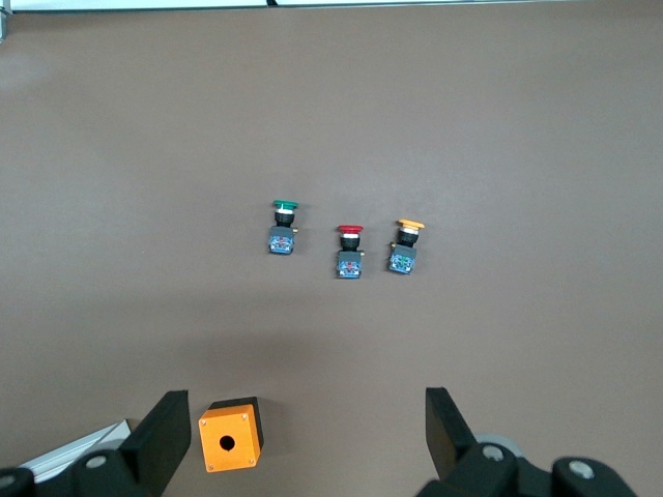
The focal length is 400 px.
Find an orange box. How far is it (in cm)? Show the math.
Position in the image: (231, 429)
Edges: (227, 401), (235, 468)
Span in pixels = √((235 - 227)² + (468 - 401)²) = 67 px
Actual span ≈ 9.4 cm
Distance = focal length × actual span / span in pixels = 400 × 9.4 / 67 = 56.1 cm
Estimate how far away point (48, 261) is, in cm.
62.3
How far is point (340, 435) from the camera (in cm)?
62.3
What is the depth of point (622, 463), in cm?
61.3
